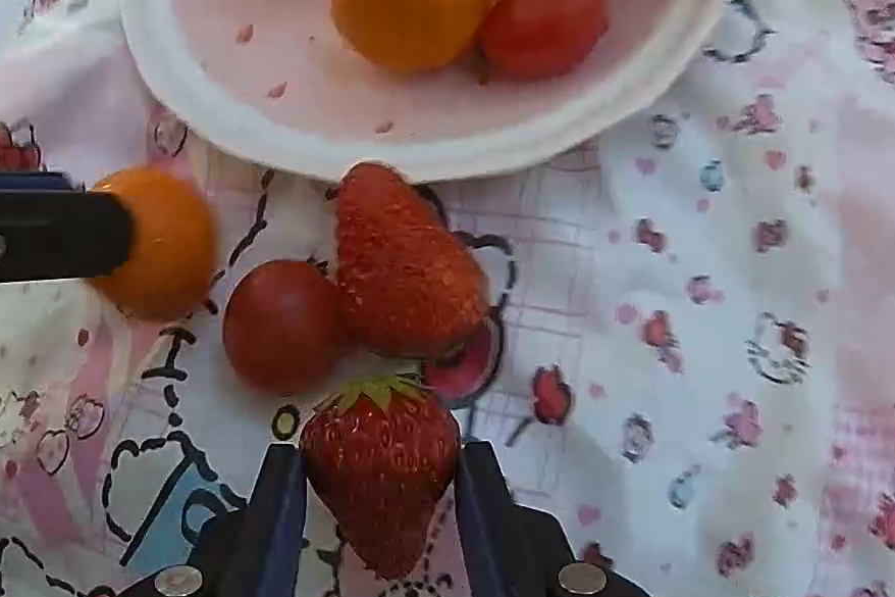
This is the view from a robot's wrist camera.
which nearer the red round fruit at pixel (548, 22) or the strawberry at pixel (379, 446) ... The strawberry
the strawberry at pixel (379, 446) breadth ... 3.0 centimetres
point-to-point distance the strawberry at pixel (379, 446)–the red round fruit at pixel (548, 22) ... 11.6 centimetres
